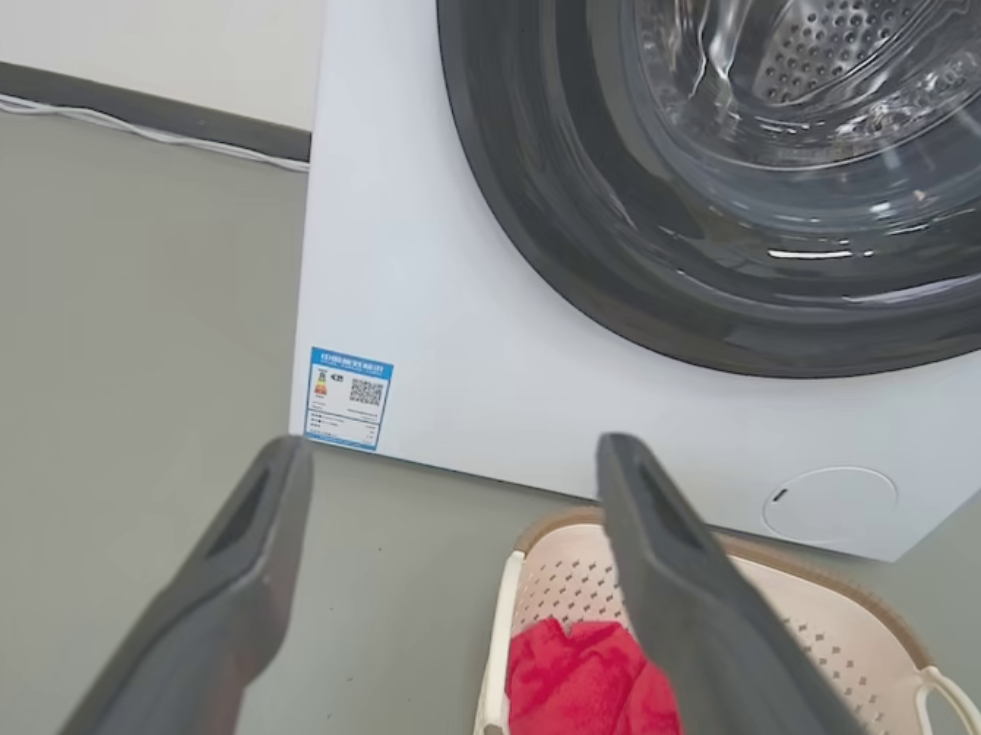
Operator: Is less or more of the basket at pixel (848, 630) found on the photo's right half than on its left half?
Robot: More.
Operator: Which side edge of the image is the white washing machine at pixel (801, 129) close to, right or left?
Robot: Right.
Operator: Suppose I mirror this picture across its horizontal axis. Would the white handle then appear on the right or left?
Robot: Right.
